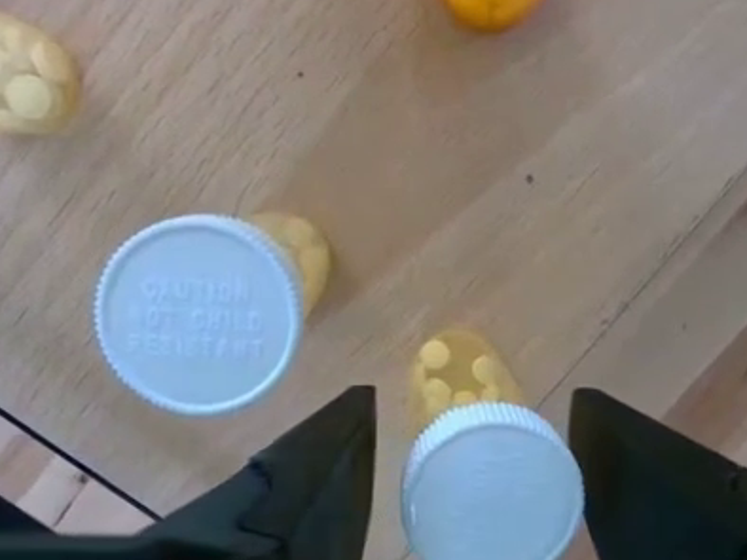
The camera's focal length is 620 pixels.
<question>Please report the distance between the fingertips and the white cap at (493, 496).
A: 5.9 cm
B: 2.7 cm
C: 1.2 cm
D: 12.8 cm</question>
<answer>B: 2.7 cm</answer>
